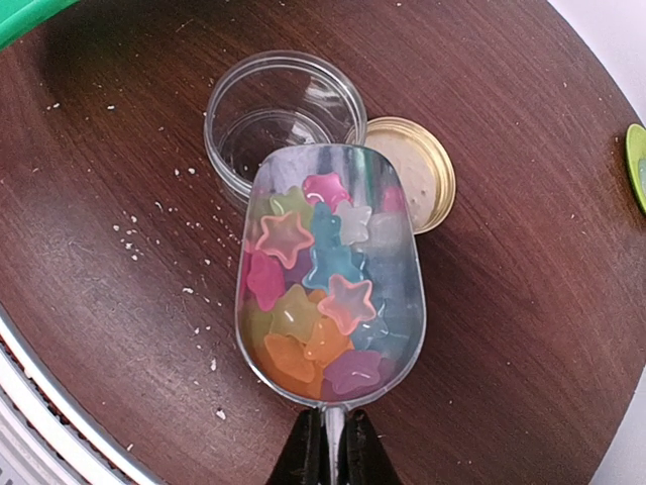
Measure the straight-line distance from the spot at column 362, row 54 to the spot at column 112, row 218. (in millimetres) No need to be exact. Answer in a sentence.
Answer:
The Euclidean distance from the spot at column 362, row 54 to the spot at column 112, row 218 measures 223 mm.
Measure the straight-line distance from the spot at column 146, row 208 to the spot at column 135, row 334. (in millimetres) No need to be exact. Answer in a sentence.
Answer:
The Euclidean distance from the spot at column 146, row 208 to the spot at column 135, row 334 measures 79 mm.
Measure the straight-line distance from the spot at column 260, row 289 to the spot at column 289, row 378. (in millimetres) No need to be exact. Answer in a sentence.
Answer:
The Euclidean distance from the spot at column 260, row 289 to the spot at column 289, row 378 measures 28 mm.
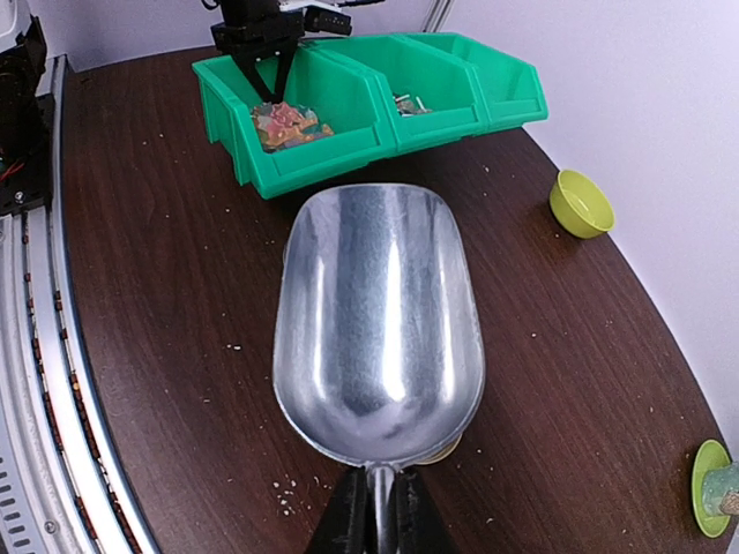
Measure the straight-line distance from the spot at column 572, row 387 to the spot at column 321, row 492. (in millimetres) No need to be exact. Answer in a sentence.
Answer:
The Euclidean distance from the spot at column 572, row 387 to the spot at column 321, row 492 measures 294 mm.
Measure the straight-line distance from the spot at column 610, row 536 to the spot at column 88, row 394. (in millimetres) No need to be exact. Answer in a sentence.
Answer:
The Euclidean distance from the spot at column 610, row 536 to the spot at column 88, row 394 measures 529 mm.
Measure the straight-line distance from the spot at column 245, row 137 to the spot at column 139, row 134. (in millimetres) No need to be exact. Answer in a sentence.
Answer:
The Euclidean distance from the spot at column 245, row 137 to the spot at column 139, row 134 measures 236 mm.
